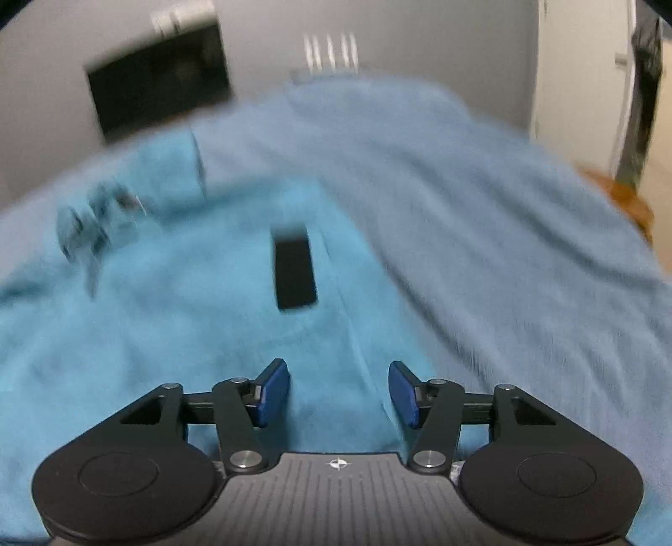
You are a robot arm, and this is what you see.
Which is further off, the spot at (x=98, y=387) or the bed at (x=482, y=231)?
bed at (x=482, y=231)
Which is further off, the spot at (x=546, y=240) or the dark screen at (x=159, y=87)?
dark screen at (x=159, y=87)
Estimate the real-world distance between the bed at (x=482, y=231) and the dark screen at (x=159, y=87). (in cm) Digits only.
170.5
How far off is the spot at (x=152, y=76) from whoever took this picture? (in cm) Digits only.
108.9
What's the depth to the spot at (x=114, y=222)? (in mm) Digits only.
297
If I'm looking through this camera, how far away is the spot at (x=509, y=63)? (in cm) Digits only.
159.4
